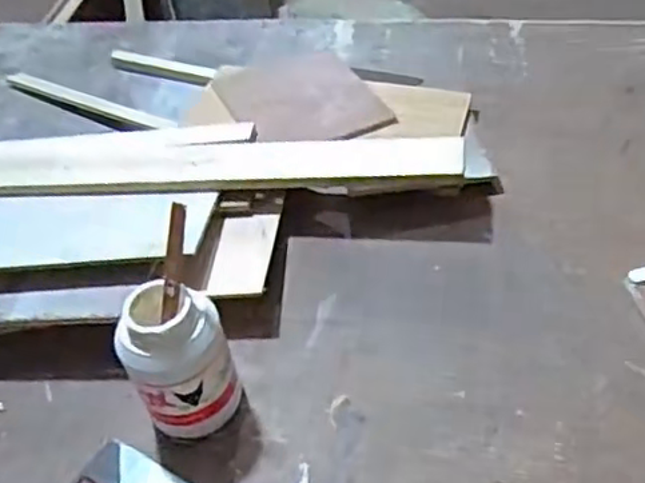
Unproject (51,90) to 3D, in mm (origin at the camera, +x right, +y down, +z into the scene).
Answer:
(-432, -242, 1247)

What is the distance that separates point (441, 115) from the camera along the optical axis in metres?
1.026

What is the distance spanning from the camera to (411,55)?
1.190m

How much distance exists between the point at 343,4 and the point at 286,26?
0.834 meters

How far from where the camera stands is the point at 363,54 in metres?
1.211

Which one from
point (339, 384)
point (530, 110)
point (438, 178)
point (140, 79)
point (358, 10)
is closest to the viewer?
point (339, 384)

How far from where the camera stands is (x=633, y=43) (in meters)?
1.167

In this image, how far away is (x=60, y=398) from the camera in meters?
0.825

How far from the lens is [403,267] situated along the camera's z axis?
90.2cm

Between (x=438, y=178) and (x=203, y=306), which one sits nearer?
(x=203, y=306)

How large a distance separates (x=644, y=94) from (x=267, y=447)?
0.745 meters

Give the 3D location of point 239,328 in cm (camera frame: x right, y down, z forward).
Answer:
(-9.3, 9.8, 86.4)

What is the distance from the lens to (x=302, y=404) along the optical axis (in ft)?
2.598

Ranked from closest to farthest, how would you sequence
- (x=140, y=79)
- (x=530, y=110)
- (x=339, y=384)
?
(x=339, y=384) → (x=530, y=110) → (x=140, y=79)

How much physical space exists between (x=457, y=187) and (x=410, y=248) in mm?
94

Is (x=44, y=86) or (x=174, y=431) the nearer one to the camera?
(x=174, y=431)

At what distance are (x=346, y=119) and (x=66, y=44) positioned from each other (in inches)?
21.64

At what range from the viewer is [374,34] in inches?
49.81

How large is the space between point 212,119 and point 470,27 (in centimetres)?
46.1

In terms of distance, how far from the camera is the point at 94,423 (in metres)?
0.794

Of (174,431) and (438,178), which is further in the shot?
(438,178)

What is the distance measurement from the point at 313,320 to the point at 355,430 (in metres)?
0.150

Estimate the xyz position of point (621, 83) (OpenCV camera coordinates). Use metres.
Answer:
(0.445, -0.235, 1.116)
